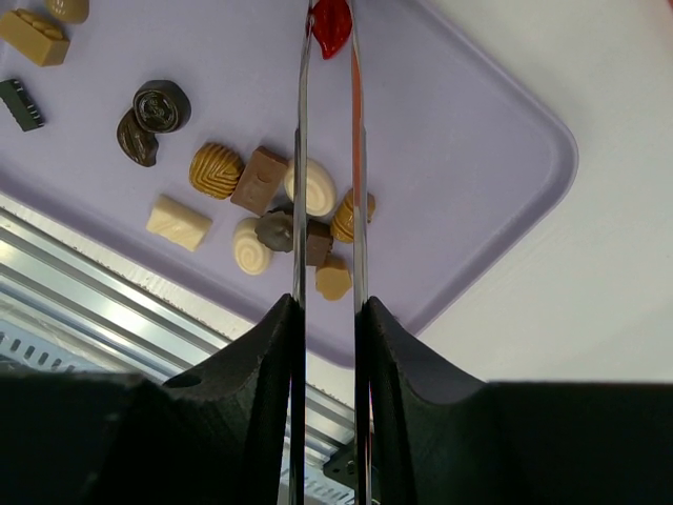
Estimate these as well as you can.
<question>Which way does the dark chocolate at [139, 142] need to move, left or right, to be horizontally centred in the photo?</question>
<answer>right</answer>
<question>Which direction, right or left, gets the dark chocolate at [139, 142] over to the lilac tray at [473, 160]?</question>
<answer>right</answer>
